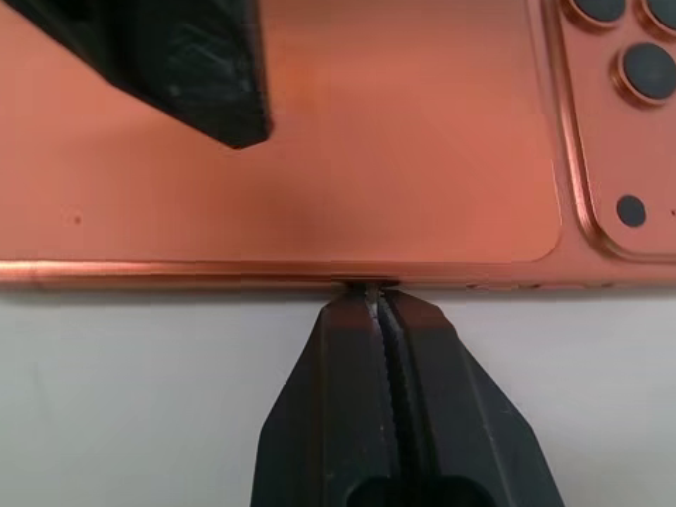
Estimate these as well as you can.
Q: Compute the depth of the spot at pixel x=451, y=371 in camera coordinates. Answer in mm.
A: It's 67 millimetres away.
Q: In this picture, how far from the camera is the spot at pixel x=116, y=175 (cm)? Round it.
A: Approximately 9 centimetres.
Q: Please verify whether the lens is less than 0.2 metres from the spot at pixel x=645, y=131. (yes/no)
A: yes
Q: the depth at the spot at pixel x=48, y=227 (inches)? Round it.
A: Depth: 3 inches.
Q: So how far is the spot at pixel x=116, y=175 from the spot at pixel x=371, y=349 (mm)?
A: Somewhere around 49 millimetres.
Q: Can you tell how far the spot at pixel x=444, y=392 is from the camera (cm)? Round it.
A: About 6 centimetres.
